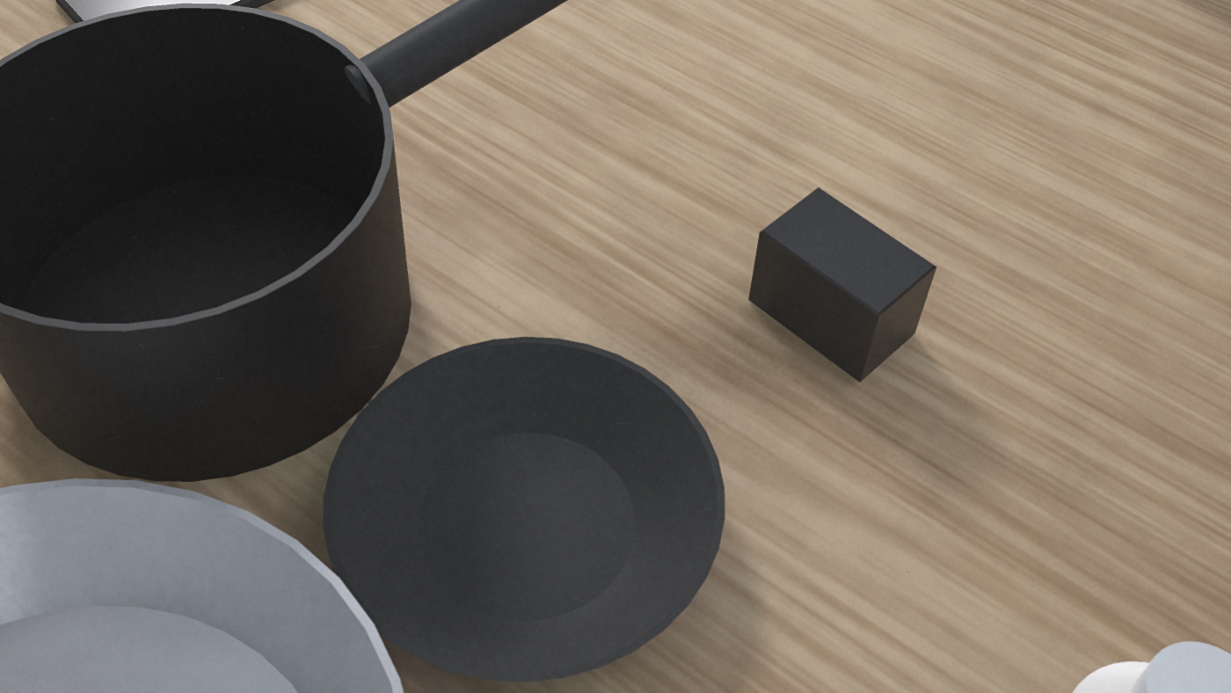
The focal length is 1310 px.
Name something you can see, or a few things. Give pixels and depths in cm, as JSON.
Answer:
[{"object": "plate", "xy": [524, 508], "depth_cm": 49.3}, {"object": "pot", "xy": [207, 215], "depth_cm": 58.2}]

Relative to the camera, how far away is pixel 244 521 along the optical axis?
44.0 centimetres

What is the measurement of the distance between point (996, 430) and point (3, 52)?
19.93 inches

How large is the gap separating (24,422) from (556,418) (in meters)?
0.21

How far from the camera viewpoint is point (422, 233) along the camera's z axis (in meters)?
0.58

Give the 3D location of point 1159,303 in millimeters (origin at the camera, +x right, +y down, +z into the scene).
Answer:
(236, -19, 569)

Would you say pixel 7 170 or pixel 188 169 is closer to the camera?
pixel 7 170

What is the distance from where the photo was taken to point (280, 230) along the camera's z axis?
57.7cm

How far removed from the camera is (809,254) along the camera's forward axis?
522 millimetres

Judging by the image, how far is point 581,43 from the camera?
26.28 inches

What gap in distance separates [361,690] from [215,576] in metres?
0.07

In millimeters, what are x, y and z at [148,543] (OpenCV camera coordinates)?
(-162, 68, 454)

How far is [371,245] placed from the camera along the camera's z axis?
474 mm

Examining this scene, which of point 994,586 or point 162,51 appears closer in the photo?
point 994,586

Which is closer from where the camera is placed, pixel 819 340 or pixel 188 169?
pixel 819 340

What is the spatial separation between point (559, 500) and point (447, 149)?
203 mm

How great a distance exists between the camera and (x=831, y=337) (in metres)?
0.53

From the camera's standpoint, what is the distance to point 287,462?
0.51 meters
